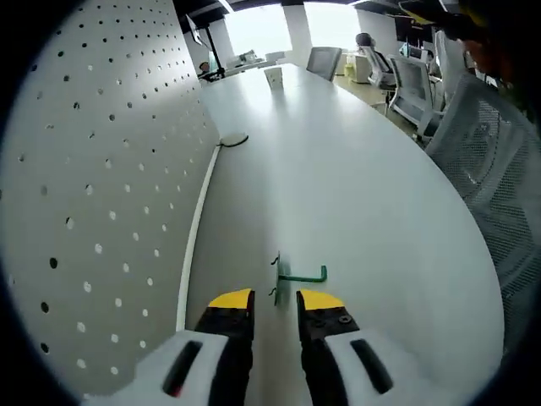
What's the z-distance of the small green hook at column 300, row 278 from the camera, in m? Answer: approx. 0.134 m
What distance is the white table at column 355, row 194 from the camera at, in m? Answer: approx. 0.183 m
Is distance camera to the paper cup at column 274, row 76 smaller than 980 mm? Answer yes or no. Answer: yes
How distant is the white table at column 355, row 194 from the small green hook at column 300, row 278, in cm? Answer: approx. 11.0 cm
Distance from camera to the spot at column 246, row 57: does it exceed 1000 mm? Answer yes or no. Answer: yes
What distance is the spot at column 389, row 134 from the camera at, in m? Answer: approx. 0.253 m
